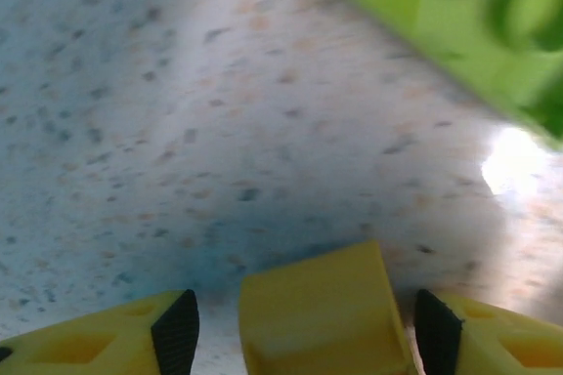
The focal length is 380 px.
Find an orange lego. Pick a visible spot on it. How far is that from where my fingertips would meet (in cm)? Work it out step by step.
Where the fingertips would meet: at (307, 311), depth ≈ 9.3 cm
Orange lego: at (317, 313), depth ≈ 7.2 cm
Ahead = object depth − fingertip depth = 7.2 − 9.3 = -2.1 cm
Right of the fingertips ≈ 0.2 cm
Down from the fingertips ≈ -0.7 cm
Distance = √(ahead² + right² + down²) = √((-2.1)² + 0.2² + (-0.7)²) = 2.2 cm
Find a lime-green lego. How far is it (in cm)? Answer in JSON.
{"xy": [478, 6], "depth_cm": 6.0}
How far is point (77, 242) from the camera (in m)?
0.092
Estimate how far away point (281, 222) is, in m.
0.086
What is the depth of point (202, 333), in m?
0.100
